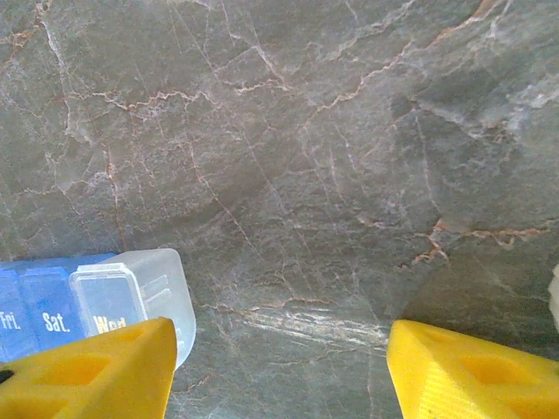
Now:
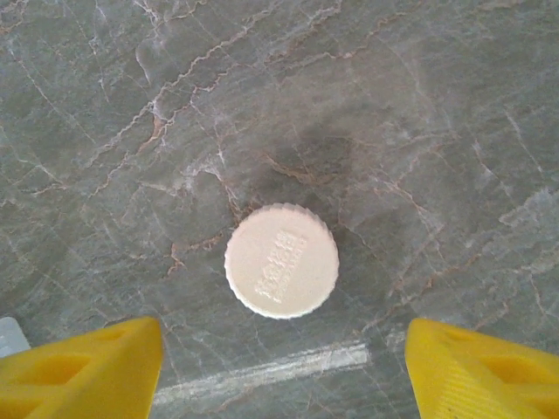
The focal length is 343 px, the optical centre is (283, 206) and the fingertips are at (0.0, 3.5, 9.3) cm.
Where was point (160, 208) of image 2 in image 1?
[439, 154]
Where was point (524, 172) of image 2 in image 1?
out of view
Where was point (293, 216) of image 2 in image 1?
out of view
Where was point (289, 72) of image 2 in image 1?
out of view
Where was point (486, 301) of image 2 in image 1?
out of view
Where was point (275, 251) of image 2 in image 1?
out of view
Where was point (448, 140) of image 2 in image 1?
out of view
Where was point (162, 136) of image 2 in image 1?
[494, 19]
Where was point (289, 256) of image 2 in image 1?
out of view
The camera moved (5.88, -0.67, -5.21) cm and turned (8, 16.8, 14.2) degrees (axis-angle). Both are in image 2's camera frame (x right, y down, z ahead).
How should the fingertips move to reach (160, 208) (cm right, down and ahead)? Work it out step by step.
Match in image 1: (439, 154)
Lens distortion: small
With the camera's turn undone = (439, 154) rotated by (-8, -16.8, -14.2) degrees = (319, 183)
Shift in x = 319 - 160 = 159 px
Pixels from centre = 319 - 283 = 36 px
Depth = (focal length * move right - pixels from centre * move ahead) / shift = (343 * 5.88 - 36 * (-5.21)) / 159 = (2016.84 - (-187.56)) / 159 = 2204.4 / 159 = 13.9 cm
Right of the camera = (x - centre x) * depth / focal length = (160 - 283) * 13.9 / 343 = -5.0 cm
Down from the camera = (y - centre y) * depth / focal length = (208 - 206) * 13.9 / 343 = 0.1 cm
From the fingertips = (right, down, depth) - fingertips = (-5.0, 0.1, 13.9) - (0.0, 3.5, 9.3) = (-5.0, -3.4, 4.6) cm
Between the fingers? no
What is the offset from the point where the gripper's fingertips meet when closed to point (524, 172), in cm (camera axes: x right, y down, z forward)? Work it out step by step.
Match in image 1: out of view, so can't triangulate
Depth: about 12.5 cm
Right of the camera = (x - centre x) * depth / focal length = (524 - 283) * 12.5 / 343 = 8.8 cm
Down from the camera = (y - centre y) * depth / focal length = (172 - 206) * 12.5 / 343 = -1.2 cm
From the fingertips = (right, down, depth) - fingertips = (8.8, -1.2, 12.5) - (0.0, 3.5, 9.3) = (8.8, -4.7, 3.2) cm
Between the fingers? no
